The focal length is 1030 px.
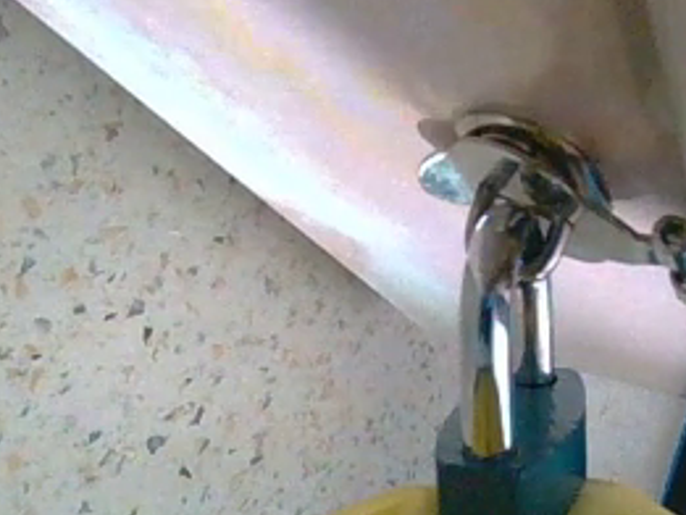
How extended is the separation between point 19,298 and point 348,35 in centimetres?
7.1

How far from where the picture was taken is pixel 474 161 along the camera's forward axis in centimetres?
8.7

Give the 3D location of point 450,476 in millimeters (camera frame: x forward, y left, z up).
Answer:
(79, -8, -17)

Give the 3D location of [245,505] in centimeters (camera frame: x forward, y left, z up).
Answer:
(20.3, 1.8, -4.7)

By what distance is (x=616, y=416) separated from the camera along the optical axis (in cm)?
43.9

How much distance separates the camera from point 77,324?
0.150 meters

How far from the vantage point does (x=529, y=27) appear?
0.073 metres

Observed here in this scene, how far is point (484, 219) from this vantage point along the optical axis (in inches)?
3.30

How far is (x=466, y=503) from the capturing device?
79 mm

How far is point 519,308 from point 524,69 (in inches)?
0.75

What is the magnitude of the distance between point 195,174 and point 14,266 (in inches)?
1.31

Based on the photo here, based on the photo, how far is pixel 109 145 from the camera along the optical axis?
0.144 meters

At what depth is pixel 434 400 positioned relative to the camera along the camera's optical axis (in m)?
0.266

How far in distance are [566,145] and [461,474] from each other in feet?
0.094

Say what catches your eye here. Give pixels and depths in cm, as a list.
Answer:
- tiny dark blue-green padlock [500,511]: 7.7 cm
